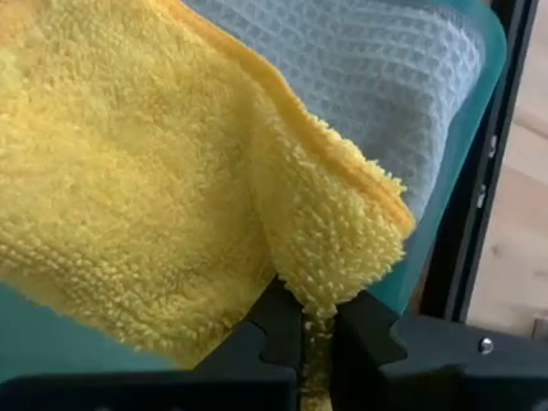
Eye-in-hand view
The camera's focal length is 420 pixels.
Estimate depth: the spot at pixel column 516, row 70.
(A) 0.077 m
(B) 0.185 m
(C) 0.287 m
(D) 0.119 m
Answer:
C
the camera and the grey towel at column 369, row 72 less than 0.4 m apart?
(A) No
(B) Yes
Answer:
B
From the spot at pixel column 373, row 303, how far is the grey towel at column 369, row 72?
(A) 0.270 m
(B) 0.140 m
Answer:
B
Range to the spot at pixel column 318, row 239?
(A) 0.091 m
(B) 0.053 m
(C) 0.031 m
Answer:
A
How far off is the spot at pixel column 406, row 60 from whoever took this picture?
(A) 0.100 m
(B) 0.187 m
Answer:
B
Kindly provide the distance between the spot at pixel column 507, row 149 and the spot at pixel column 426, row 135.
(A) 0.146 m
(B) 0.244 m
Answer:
A
